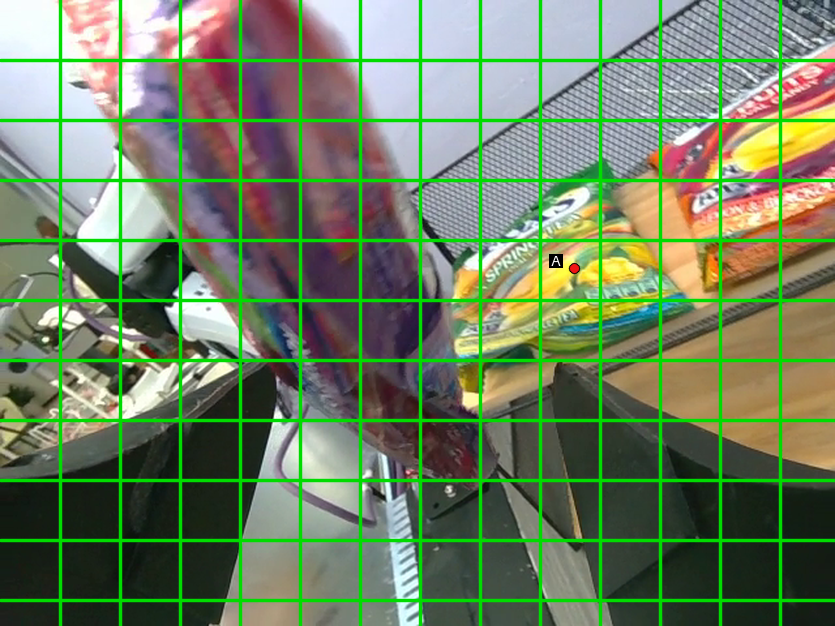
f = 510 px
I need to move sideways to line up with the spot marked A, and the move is 3in right.
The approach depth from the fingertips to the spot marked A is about 4in.
